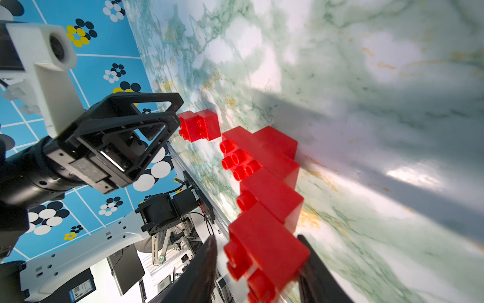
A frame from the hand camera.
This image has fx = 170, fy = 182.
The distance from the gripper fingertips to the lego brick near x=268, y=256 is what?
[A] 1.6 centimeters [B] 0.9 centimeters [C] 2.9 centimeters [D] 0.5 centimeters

[C] 2.9 centimeters

